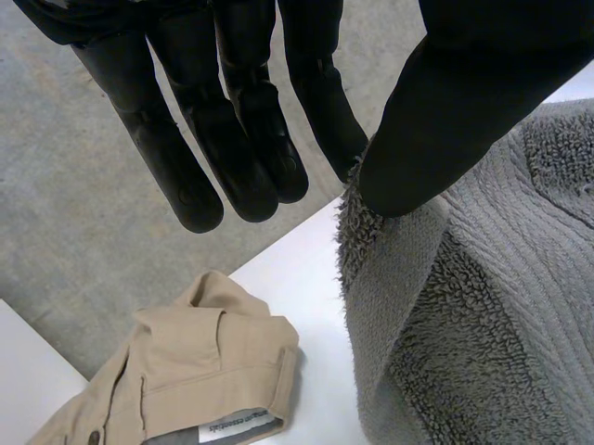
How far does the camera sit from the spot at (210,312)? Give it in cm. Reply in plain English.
The z-distance from the camera to the spot at (210,312) is 35.4 centimeters.
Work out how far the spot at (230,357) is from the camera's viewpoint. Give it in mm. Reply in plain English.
Along the camera's viewing axis, the spot at (230,357) is 316 millimeters out.
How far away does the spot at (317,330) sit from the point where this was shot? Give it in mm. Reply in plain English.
The distance between the lens and the spot at (317,330) is 380 millimeters.
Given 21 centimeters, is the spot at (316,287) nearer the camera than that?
no
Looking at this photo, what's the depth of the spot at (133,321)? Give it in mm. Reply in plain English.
The estimated depth of the spot at (133,321) from the camera is 662 millimeters.
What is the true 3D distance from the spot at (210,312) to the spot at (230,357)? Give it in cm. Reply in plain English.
The distance separating the spot at (210,312) and the spot at (230,357) is roughly 5.5 centimeters.
